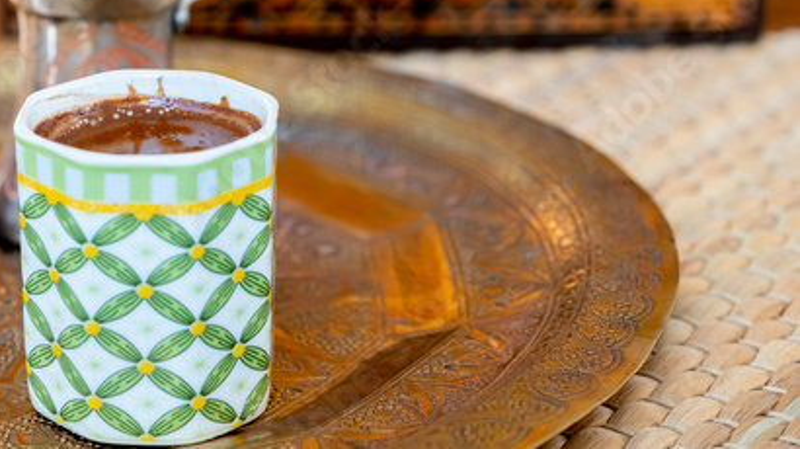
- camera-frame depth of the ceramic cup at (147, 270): 35 cm
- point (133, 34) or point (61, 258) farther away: point (133, 34)
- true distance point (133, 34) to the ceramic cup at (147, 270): 9 cm
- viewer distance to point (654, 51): 60 cm
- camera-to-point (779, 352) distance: 40 cm
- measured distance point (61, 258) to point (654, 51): 30 cm
